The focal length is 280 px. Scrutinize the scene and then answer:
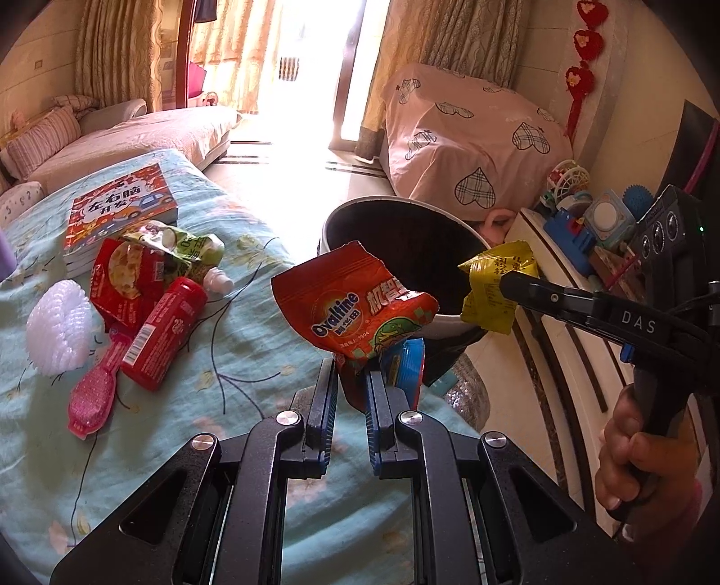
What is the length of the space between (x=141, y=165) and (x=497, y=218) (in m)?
1.349

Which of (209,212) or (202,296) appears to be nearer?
(202,296)

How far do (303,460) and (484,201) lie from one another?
129.9 cm

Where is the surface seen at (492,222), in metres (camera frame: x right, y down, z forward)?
(0.685, -0.342, 1.148)

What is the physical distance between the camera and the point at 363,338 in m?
0.111

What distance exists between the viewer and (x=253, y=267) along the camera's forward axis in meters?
0.245

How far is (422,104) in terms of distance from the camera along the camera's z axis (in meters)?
1.160

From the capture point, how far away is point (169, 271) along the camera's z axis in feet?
0.686

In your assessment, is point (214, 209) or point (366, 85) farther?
point (366, 85)

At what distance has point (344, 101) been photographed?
5.711 ft

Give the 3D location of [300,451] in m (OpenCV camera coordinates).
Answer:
(-0.013, 0.045, 0.070)

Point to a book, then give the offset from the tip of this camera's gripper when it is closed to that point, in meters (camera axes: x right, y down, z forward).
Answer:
[119,209], offset (-0.287, -0.144, 0.120)

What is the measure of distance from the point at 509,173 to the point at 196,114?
1.718m

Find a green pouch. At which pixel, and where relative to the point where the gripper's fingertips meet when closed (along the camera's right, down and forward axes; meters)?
(189, 245), offset (-0.150, -0.083, 0.103)

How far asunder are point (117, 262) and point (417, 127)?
137.7 centimetres

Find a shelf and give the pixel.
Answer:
[559, 281]

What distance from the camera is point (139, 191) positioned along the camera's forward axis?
11.10 inches

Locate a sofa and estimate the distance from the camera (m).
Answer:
[134,135], 0.923 m

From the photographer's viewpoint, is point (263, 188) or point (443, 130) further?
point (263, 188)

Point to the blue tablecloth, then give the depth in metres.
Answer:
[225,341], 0.195 metres

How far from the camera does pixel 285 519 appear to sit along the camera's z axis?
0.117 metres

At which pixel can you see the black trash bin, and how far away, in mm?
[404,224], 361 mm

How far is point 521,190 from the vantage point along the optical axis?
3.342ft
